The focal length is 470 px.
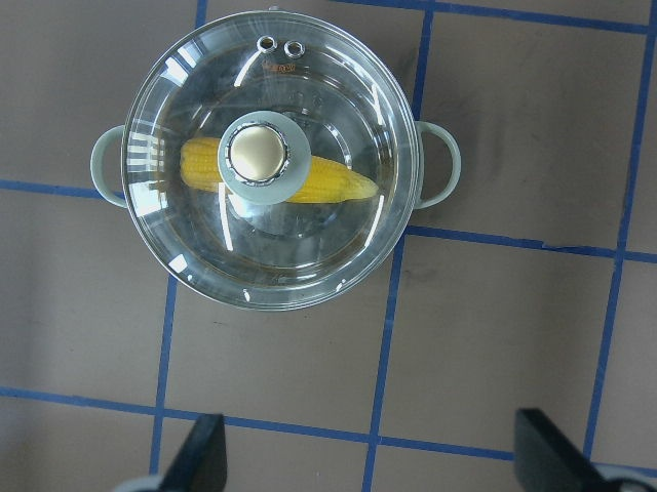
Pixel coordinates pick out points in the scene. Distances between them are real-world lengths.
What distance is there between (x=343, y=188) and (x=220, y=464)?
31.8cm

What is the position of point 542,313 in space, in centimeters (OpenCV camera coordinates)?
(22.6, 7.7, 51.6)

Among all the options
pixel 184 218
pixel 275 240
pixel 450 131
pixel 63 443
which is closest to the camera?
pixel 184 218

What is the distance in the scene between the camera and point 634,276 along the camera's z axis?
20.07 inches

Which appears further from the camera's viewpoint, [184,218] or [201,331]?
[201,331]

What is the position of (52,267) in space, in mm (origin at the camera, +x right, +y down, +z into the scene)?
(-316, 27, 531)

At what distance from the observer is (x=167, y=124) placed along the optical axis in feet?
1.324

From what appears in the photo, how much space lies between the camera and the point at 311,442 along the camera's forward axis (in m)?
0.534

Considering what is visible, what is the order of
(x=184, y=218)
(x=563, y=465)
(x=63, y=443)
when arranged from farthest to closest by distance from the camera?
(x=63, y=443)
(x=184, y=218)
(x=563, y=465)

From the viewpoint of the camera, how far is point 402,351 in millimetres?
524

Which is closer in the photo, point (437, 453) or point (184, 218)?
point (184, 218)

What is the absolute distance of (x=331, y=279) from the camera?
395 millimetres

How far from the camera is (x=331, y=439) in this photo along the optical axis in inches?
20.98

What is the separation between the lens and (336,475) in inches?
21.09

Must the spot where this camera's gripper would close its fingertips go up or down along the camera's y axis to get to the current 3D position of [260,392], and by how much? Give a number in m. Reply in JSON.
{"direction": "down", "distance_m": 0.107}

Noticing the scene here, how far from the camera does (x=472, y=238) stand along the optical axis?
51.3 centimetres

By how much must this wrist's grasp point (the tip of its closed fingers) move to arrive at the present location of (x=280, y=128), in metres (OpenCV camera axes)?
(-0.049, -0.142, 0.179)

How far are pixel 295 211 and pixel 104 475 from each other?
0.384 meters

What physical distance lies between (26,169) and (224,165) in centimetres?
32.0

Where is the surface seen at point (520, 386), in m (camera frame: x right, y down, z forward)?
(0.205, 0.159, 0.522)

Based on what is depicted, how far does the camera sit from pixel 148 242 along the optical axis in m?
0.383

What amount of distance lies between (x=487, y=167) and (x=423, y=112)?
0.296 feet

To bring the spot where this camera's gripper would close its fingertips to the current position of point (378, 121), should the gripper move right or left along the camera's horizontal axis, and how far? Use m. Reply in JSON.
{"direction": "right", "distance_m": 0.027}

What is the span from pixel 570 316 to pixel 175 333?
0.436 m

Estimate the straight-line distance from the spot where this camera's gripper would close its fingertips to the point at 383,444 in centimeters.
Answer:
41.0

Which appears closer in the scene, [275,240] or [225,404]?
[275,240]

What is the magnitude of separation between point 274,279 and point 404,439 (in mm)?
254
